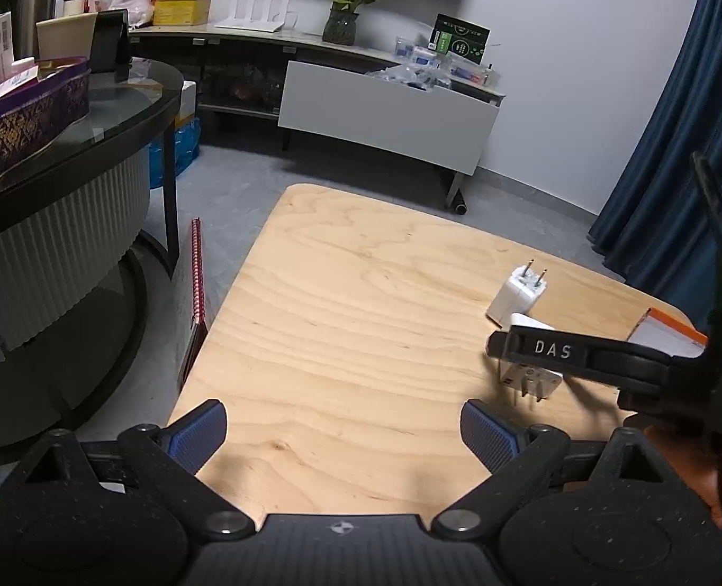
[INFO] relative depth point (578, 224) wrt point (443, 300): 113 cm
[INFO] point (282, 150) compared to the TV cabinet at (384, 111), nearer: The TV cabinet at (384, 111)
